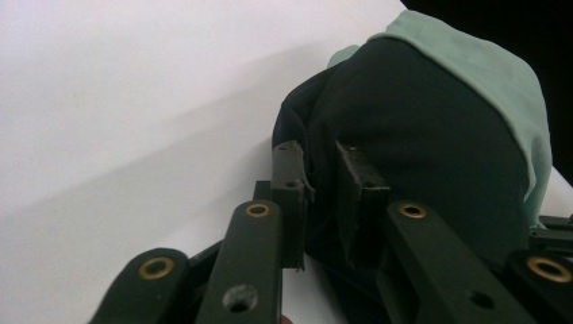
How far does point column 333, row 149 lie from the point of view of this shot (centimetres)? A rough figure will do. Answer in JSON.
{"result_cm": 11}
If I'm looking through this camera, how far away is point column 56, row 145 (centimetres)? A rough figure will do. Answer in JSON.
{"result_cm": 12}
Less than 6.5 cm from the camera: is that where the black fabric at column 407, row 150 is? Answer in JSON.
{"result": false}
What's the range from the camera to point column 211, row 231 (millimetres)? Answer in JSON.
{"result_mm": 130}
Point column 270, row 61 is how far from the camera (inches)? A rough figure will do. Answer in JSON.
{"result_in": 8}
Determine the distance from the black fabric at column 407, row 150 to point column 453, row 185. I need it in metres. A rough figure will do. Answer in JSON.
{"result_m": 0.02}
